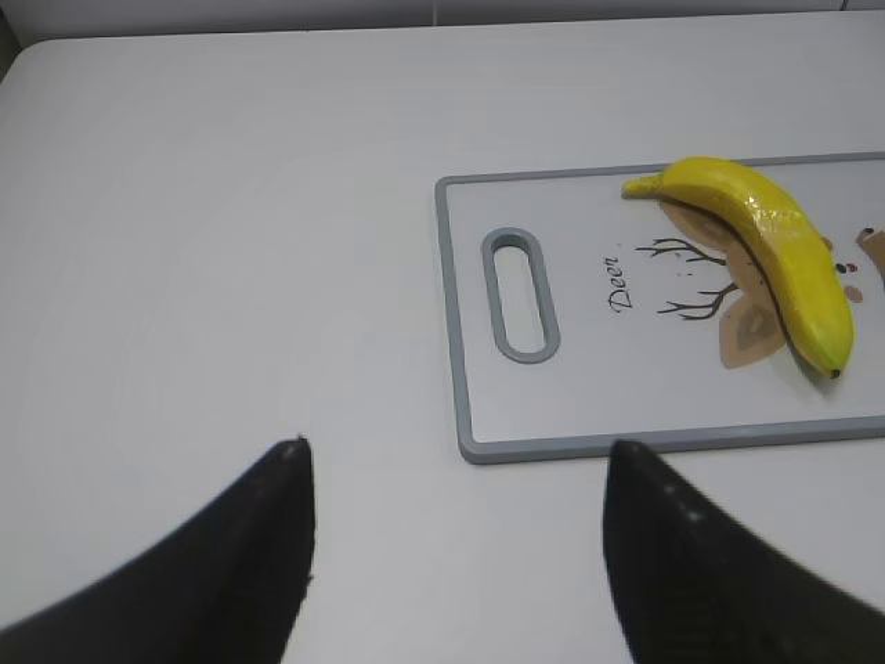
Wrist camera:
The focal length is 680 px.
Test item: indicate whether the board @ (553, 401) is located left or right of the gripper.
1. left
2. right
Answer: 2.
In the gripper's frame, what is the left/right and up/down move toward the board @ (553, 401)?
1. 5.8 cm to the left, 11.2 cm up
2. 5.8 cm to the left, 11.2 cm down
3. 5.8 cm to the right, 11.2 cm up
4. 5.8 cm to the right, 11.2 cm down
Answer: 4.
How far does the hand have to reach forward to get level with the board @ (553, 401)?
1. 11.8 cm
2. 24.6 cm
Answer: 2.
